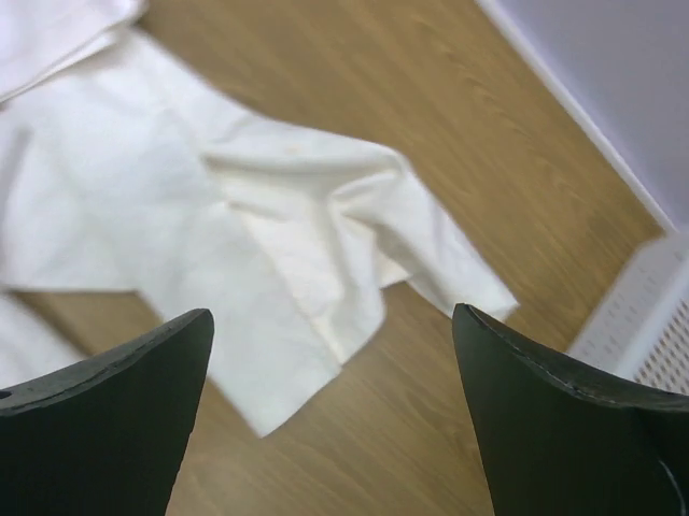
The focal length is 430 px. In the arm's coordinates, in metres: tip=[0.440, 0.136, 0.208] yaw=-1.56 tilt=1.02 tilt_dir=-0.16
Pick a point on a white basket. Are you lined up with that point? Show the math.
White basket: pixel (635, 338)
Spot straight below the gripper: (278, 316)
Offset right in the image ≈ 0.277 m
Offset up in the image ≈ -0.020 m
Image right, in the arm's axes = (cos(yaw), sin(yaw)) = (cos(-1.56), sin(-1.56)) = (0.011, -1.000)
Image up, in the arm's axes = (-sin(yaw), cos(yaw)) = (1.000, 0.011)
Move = offset right · image right + offset up · image up = 0.277 · (0.011, -1.000) + (-0.020) · (1.000, 0.011) = (-0.017, -0.277) m
Target = tip + move = (0.440, 0.136) + (-0.017, -0.277) = (0.423, -0.141) m
Distance to move = √((-0.017)² + (-0.277)²) = 0.278 m
Lined up (within 0.02 m)? 0.278 ≥ 0.02, so no
